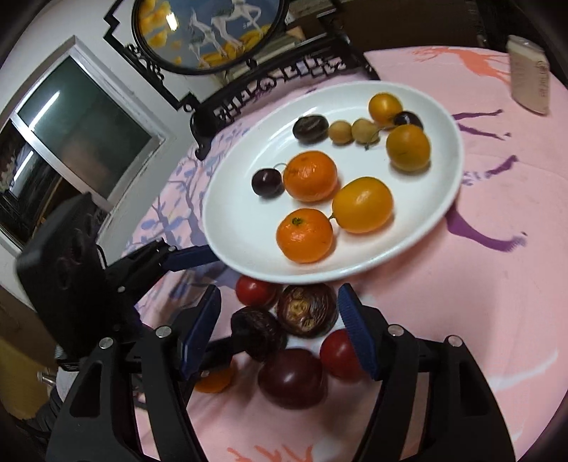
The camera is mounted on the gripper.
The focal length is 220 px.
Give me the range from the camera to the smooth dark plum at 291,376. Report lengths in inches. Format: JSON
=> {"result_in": 3.7}
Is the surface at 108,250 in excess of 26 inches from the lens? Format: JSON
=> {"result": true}
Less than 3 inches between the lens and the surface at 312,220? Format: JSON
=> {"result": false}
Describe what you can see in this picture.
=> A black gripper reaches toward dark and red fruits on a pink patterned surface, beside a white oval dish holding orange, yellow and dark fruits.
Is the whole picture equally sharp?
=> No, the fruits and dish look fairly sharp, while parts of the edges and background are blurry.
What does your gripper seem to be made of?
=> It seems to be made of black plastic, held together with screws.
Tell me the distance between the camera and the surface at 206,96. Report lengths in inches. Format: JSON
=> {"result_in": 46.1}
